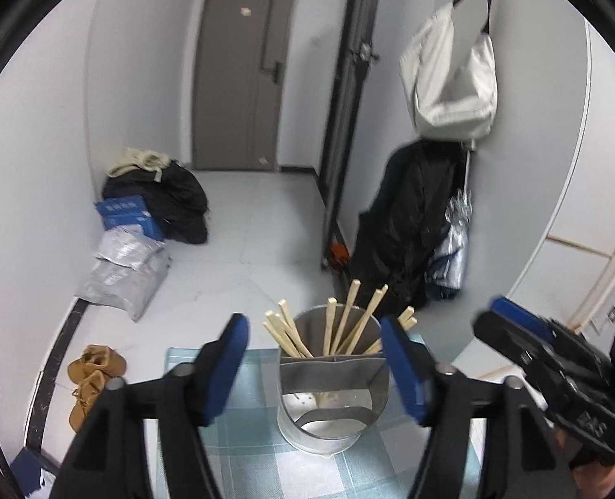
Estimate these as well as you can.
How far away does the spot at pixel (345, 195) sit from the point where this was shot, in m? Use a full sentence.

The z-distance from the camera to the spot at pixel (345, 195) is 1.3 m.

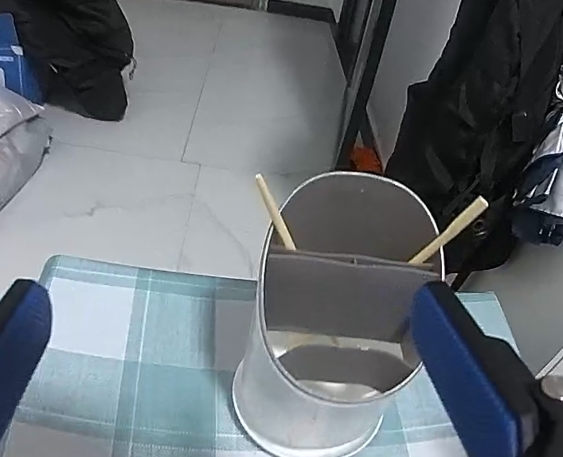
How far away does the spot at pixel (203, 455) sit from the point where this was shot, in m? Use a full sentence.

The z-distance from the camera to the spot at pixel (203, 455) is 0.3 m.

